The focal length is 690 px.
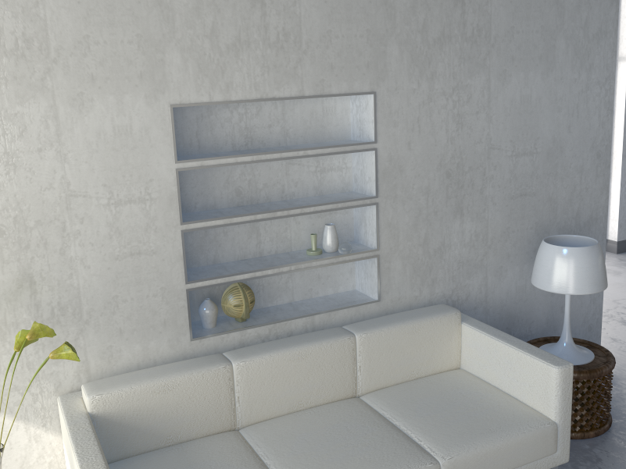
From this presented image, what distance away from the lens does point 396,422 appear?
283 centimetres

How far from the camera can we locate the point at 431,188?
3.32 meters

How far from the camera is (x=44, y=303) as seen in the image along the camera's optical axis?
2627 millimetres

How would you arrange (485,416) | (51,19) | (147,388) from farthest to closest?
1. (485,416)
2. (147,388)
3. (51,19)

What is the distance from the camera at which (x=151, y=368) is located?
274 cm

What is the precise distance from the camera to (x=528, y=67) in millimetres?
3444

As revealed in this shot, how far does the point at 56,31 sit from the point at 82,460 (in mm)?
1485

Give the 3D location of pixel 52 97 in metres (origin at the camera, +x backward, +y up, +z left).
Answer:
(-2.50, 0.50, 0.94)

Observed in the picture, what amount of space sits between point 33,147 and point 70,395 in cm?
96

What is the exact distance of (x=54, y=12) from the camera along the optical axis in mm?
2445

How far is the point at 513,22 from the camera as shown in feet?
11.0

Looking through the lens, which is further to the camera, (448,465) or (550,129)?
(550,129)

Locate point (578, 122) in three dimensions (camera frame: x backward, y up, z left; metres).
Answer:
(-3.66, 0.59, -1.40)

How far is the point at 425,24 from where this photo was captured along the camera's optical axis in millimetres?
3133

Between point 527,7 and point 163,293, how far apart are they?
86.7 inches

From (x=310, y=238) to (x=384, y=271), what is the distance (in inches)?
15.2

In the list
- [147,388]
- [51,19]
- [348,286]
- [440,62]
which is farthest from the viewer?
[348,286]

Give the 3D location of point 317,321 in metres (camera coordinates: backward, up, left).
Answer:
(-3.18, -0.40, -0.02)

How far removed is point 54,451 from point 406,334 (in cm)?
155

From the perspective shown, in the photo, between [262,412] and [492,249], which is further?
[492,249]

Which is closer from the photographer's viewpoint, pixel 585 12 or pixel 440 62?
pixel 440 62

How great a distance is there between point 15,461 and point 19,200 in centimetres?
103

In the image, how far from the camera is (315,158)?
326cm
